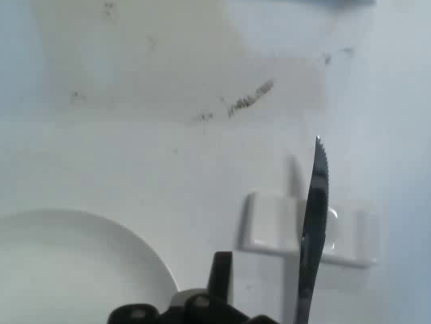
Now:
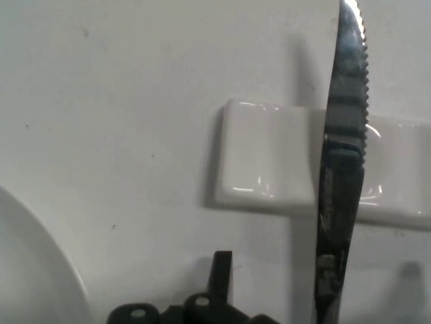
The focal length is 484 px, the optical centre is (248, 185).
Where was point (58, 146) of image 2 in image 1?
[159, 213]
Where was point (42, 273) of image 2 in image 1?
[154, 283]
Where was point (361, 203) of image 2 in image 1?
[324, 252]
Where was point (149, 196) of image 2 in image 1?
[207, 243]
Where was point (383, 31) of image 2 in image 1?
[339, 155]
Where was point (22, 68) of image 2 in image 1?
[141, 170]
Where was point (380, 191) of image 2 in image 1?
[334, 246]
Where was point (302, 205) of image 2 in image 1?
[292, 252]
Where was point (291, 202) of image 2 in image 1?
[286, 250]
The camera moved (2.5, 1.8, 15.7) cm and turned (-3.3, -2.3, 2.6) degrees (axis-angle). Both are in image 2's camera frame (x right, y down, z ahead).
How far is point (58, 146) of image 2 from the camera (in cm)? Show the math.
In image 1: (159, 213)
Lens distortion: small
With the camera's turn undone = (159, 213) rotated by (3.3, 2.3, -2.6) degrees = (180, 189)
Shift in x = 180 - 58 = 122 px
Pixels from centre = 180 - 248 = -68 px
Depth = (focal length * move right - pixels from centre * move ahead) / shift = (484 * 2.5 - (-68) * 15.7) / 122 = (1210 - (-1067.6)) / 122 = 2277.6 / 122 = 18.7 cm
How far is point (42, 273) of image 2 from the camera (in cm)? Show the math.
In image 1: (154, 283)
Lens distortion: small
With the camera's turn undone = (154, 283) rotated by (3.3, 2.3, -2.6) degrees = (179, 257)
Shift in x = 179 - 42 = 137 px
Pixels from centre = 179 - 248 = -69 px
Depth = (focal length * move right - pixels from centre * move ahead) / shift = (484 * 2.5 - (-69) * 15.7) / 137 = (1210 - (-1083.3)) / 137 = 2293.3 / 137 = 16.7 cm
